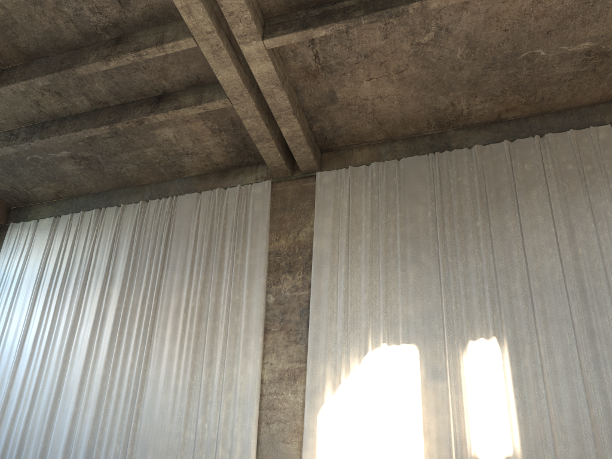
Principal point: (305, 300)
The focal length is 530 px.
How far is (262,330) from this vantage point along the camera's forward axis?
10674 mm

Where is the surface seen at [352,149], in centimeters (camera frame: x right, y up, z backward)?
(106, 348, -1207)

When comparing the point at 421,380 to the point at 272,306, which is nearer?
the point at 421,380

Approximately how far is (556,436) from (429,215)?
473 centimetres

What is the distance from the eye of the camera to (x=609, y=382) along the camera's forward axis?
8.33 meters

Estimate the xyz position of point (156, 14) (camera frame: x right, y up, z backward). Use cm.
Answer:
(-261, 500, -917)

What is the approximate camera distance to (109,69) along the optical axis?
33.8 feet

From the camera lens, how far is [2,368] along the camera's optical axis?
1230cm

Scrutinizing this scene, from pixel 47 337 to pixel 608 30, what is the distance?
1296 centimetres

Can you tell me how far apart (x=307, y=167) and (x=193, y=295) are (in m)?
3.86

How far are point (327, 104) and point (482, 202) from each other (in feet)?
12.3

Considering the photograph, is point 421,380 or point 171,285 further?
point 171,285

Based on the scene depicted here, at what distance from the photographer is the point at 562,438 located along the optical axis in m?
8.16

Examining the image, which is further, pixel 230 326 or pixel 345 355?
pixel 230 326

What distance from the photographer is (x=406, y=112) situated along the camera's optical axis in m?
11.0

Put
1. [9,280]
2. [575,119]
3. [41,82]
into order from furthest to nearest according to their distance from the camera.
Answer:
[9,280]
[575,119]
[41,82]

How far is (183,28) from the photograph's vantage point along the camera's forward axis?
9.12 m

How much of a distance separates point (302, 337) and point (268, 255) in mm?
2162

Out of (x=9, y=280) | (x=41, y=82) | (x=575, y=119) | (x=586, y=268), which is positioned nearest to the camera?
(x=586, y=268)

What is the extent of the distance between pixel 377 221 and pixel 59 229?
838cm

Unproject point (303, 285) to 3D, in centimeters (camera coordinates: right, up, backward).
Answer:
(-6, 30, -1096)

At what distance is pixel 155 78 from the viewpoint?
1047 cm

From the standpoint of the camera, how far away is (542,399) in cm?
856
